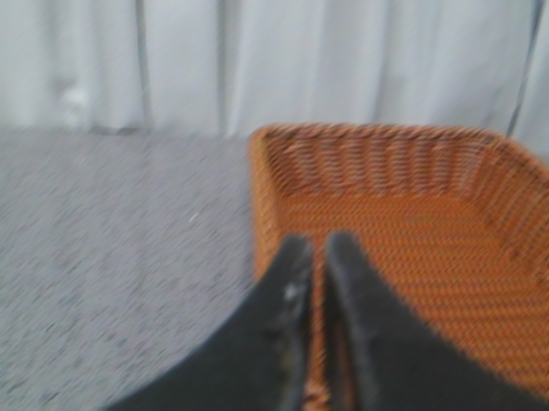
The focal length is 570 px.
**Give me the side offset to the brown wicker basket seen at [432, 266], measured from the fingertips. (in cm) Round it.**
right: 9cm

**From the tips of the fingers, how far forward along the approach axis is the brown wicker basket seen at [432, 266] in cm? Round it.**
26cm

